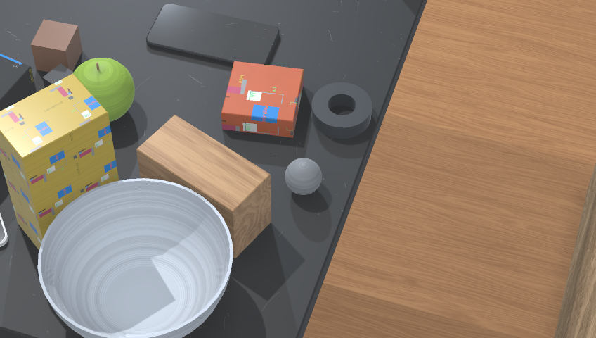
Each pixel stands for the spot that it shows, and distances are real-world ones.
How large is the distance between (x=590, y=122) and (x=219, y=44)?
46.89 inches

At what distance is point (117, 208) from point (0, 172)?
0.560 feet

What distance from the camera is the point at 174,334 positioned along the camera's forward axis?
1.166 metres

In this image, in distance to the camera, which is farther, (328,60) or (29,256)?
(328,60)

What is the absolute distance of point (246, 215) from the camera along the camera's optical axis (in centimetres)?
127.1

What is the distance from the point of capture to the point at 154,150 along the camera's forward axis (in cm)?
128.5

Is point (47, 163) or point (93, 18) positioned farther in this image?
point (93, 18)

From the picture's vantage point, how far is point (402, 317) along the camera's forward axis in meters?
2.183

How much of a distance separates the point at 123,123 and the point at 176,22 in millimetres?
161

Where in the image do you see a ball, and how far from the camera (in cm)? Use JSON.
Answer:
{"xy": [303, 176], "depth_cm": 132.7}

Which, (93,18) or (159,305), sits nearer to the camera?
(159,305)

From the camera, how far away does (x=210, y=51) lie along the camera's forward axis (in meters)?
1.476

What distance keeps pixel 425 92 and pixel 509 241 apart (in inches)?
15.17

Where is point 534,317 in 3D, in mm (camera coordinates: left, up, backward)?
(-413, -260, -2186)

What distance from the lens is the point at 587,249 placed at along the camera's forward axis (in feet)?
5.982

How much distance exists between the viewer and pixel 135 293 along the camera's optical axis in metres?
1.271

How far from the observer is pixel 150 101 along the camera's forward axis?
56.62 inches

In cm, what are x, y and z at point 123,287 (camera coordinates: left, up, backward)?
(17.8, -12.1, -127.5)
